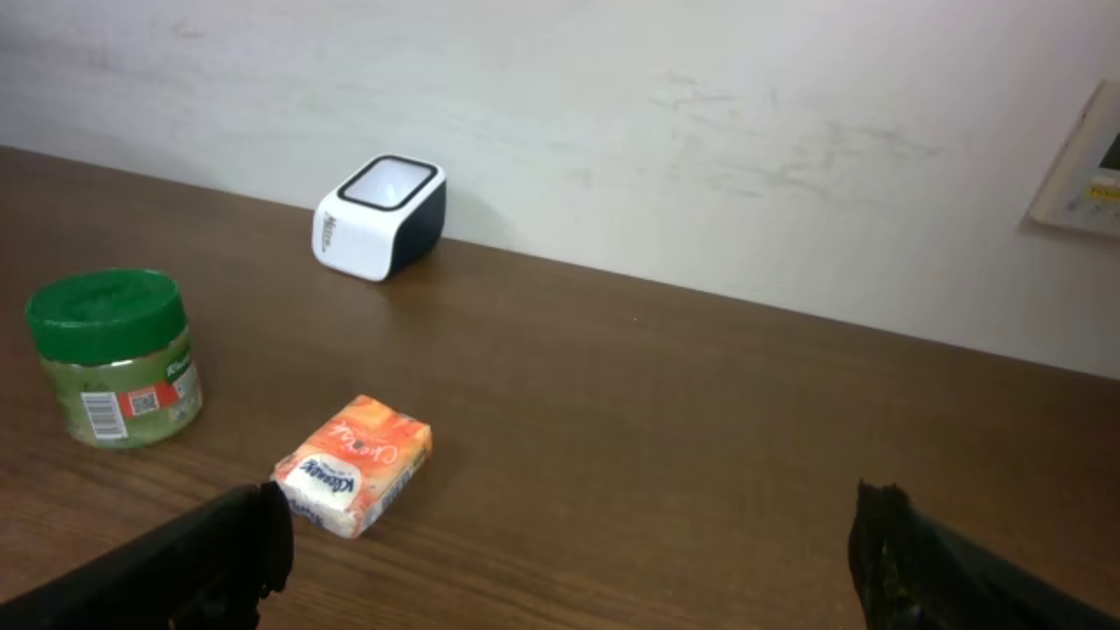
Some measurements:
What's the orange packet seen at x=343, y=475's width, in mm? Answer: 74 millimetres
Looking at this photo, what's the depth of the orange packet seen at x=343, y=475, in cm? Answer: 29 centimetres
